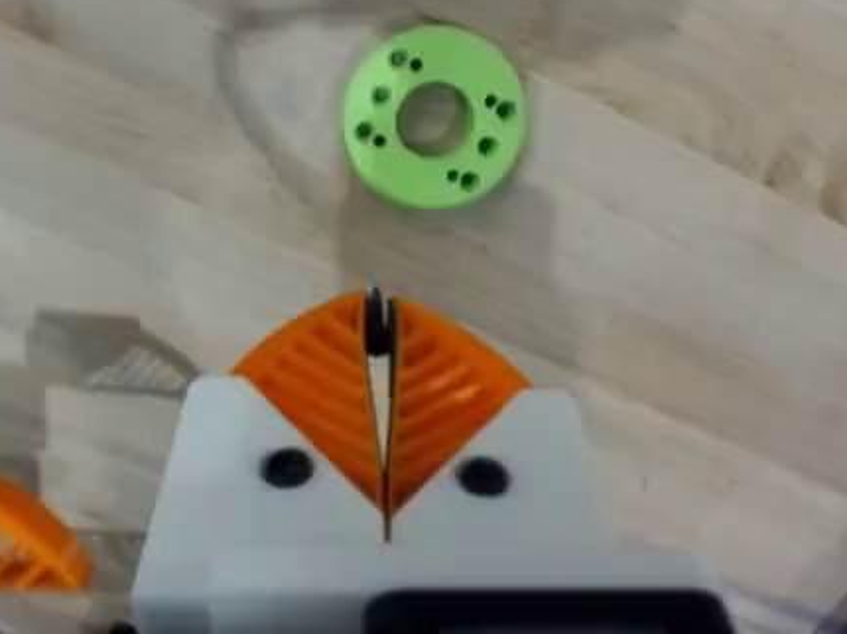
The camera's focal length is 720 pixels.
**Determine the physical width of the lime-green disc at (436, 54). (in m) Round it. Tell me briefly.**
About 0.09 meters, judging by the image.

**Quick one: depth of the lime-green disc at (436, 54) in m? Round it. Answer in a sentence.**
It's about 0.34 meters away.

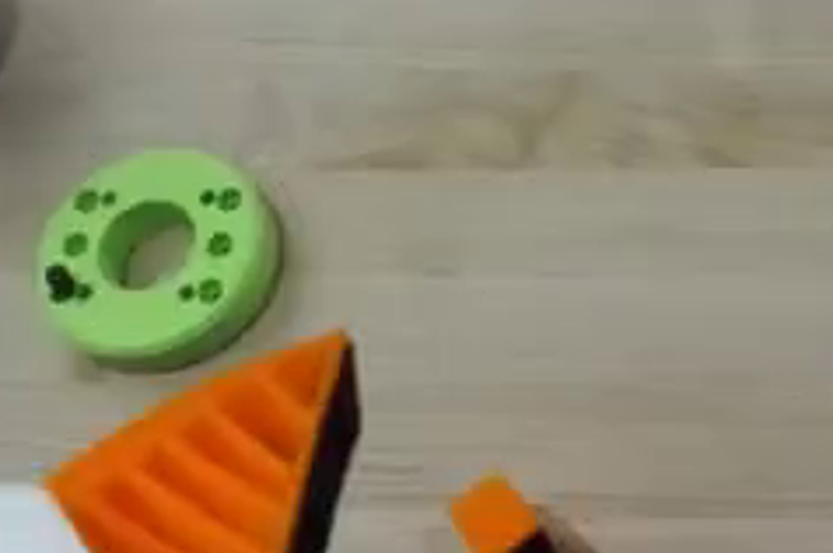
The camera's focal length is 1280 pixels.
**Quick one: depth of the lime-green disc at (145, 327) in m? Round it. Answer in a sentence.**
It's about 0.46 meters away.

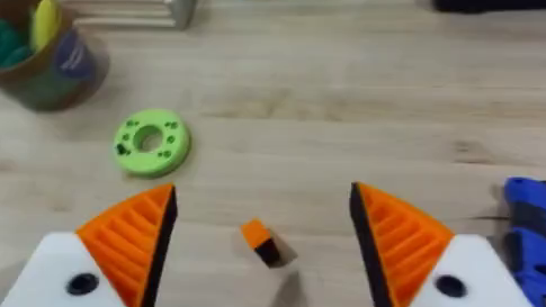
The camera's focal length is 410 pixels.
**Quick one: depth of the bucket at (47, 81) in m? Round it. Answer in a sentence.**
It's about 0.50 meters away.

